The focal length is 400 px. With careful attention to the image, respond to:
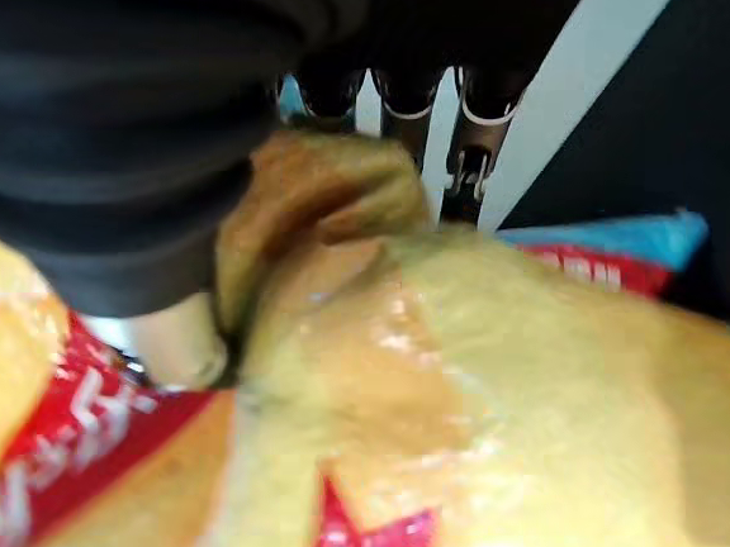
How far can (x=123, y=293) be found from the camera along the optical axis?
0.059 meters

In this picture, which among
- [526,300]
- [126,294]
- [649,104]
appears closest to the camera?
[126,294]

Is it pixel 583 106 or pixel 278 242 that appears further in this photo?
pixel 583 106

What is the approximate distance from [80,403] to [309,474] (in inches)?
2.96

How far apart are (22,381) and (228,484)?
3.11 inches

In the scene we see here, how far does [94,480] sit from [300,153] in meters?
0.090

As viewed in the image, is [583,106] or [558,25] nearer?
[558,25]

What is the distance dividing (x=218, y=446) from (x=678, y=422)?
3.48 inches

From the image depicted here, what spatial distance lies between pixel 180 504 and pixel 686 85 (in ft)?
0.665

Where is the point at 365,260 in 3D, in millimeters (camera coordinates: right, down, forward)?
(0, -3, 80)

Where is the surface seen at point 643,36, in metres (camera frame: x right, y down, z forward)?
(0.107, -0.092, 0.165)

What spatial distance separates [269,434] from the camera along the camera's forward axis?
77mm

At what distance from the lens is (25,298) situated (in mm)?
114

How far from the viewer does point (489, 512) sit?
2.69 inches

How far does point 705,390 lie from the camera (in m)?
0.079

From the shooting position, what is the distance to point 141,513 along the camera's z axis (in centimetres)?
7.9

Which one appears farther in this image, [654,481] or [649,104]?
[649,104]

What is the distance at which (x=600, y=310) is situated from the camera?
0.284 feet

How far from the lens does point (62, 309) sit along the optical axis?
0.111m

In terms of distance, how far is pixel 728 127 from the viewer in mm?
138

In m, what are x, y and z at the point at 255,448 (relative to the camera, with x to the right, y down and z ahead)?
(-0.022, 0.035, 0.077)

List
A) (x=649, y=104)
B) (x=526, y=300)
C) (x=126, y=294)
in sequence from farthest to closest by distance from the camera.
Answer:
1. (x=649, y=104)
2. (x=526, y=300)
3. (x=126, y=294)

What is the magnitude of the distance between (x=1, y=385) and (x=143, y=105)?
11.6 cm
